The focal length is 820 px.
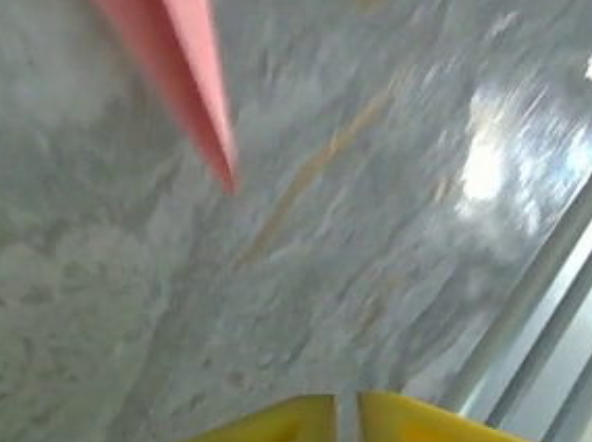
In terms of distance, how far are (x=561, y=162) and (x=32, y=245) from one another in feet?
0.404

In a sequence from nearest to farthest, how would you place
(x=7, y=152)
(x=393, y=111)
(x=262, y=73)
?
(x=7, y=152), (x=262, y=73), (x=393, y=111)

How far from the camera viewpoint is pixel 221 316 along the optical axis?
0.379 feet

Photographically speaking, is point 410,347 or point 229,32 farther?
point 410,347

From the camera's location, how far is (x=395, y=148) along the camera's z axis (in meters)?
0.133

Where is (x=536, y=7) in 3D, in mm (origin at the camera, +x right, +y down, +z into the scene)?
(47, -42, 155)

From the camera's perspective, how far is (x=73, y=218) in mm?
95

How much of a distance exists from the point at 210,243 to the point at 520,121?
78 millimetres

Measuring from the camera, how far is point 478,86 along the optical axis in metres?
0.147

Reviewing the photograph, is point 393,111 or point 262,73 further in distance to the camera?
point 393,111

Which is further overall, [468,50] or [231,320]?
[468,50]

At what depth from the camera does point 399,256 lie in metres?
0.142

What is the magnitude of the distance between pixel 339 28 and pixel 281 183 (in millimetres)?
24

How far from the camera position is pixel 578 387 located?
0.210 m

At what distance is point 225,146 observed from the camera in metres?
0.108

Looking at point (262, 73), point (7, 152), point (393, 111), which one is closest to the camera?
point (7, 152)

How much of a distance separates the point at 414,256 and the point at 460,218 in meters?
0.014

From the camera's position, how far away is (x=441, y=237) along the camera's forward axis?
150 mm

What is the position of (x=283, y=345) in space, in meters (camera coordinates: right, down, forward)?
(-0.002, 0.019, 0.126)

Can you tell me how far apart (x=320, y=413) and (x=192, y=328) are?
0.103 ft

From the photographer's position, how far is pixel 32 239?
3.62 inches

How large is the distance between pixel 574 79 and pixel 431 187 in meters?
0.052

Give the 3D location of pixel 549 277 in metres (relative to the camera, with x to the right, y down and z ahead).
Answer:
(0.058, 0.013, 0.185)
